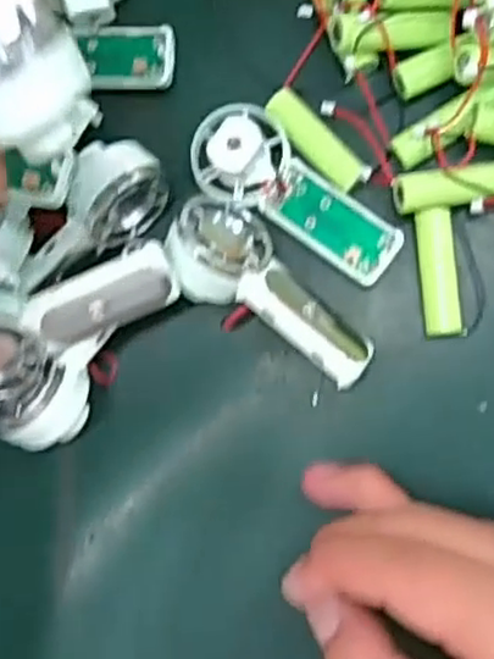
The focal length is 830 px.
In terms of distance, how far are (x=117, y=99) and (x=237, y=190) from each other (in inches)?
2.70

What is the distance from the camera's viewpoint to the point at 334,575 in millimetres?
275

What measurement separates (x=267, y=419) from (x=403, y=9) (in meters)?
0.171

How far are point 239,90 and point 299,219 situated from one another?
0.062 m

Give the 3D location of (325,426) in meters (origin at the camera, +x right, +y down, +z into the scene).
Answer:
(0.032, 0.040, 0.339)

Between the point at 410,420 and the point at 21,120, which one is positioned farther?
the point at 410,420

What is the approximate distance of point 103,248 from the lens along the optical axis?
343 millimetres

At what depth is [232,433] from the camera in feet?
1.140

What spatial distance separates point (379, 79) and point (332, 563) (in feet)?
0.641

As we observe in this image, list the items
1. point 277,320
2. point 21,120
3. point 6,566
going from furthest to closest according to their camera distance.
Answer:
point 6,566 > point 277,320 > point 21,120

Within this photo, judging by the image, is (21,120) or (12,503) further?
(12,503)

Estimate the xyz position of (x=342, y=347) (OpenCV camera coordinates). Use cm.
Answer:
(3.7, 0.7, 32.4)

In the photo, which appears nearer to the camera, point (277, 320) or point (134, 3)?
point (277, 320)

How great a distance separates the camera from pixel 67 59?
0.754 feet

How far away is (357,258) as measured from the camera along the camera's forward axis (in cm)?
33.1

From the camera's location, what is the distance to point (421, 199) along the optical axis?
1.083ft

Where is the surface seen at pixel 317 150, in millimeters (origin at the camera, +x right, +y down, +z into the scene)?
(29, -73, 338)

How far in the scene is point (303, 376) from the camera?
1.117 ft

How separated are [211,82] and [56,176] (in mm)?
82

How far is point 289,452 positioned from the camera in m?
0.342

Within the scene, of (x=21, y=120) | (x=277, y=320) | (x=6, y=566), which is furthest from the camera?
(x=6, y=566)

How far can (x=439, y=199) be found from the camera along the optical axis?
0.329 m

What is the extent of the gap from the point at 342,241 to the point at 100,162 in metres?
0.101
